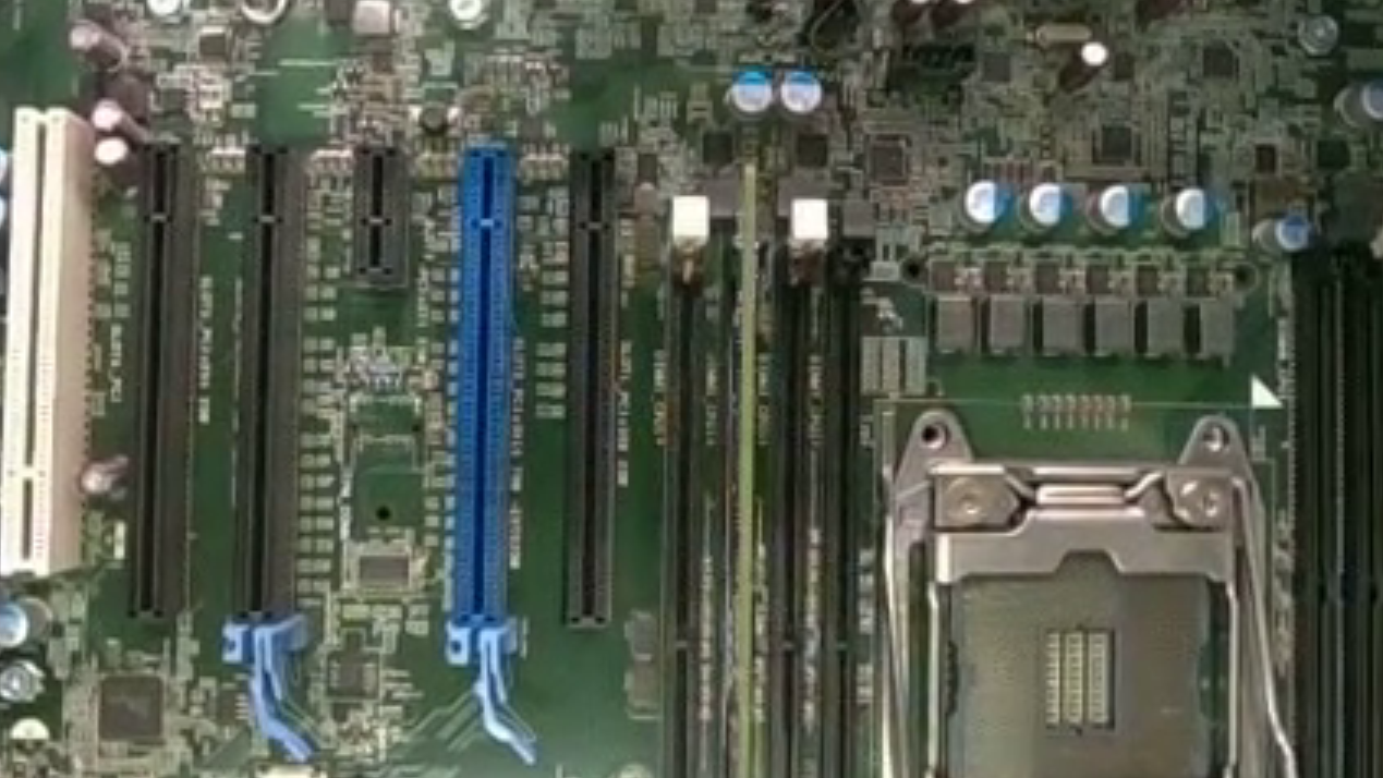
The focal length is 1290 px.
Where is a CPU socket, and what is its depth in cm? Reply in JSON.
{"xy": [1090, 746], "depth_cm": 24.9}
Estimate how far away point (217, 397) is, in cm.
24.8
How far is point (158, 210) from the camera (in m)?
0.243
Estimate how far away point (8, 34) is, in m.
0.250
